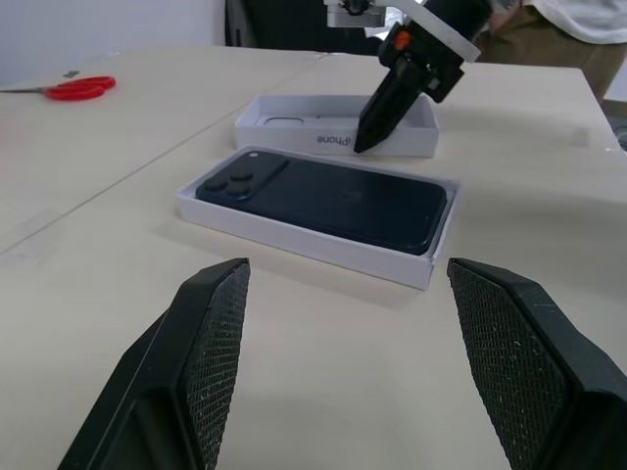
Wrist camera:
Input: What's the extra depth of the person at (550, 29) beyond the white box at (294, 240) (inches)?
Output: 27
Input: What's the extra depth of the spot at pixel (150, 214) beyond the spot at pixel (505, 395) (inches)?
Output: 8
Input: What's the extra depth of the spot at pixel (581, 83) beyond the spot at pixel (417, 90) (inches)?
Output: 9
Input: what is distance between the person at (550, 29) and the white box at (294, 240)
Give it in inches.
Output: 41
